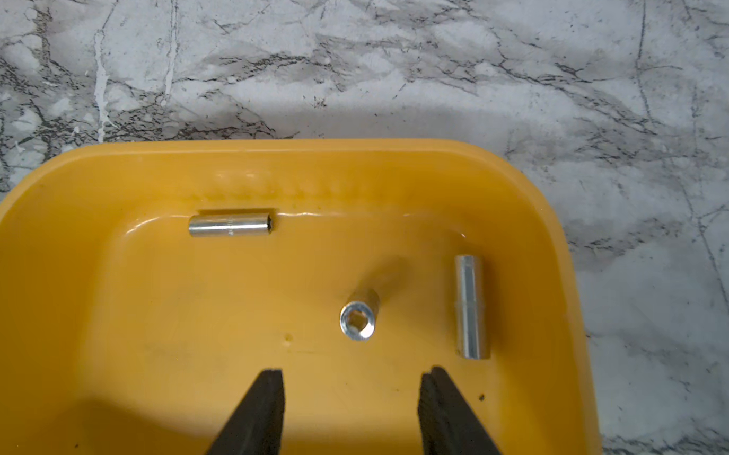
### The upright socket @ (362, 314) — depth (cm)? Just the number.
19.0

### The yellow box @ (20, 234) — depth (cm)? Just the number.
15.5

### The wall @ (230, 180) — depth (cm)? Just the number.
17.5

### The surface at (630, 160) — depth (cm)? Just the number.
21.7

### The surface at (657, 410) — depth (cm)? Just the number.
19.3

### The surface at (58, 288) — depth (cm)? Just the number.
17.6

